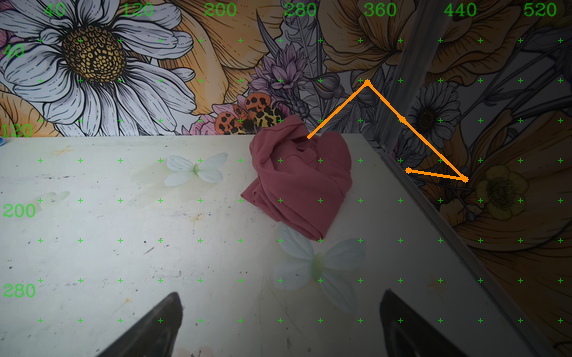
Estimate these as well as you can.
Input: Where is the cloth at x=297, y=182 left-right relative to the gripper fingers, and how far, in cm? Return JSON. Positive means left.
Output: {"left_cm": -2.1}
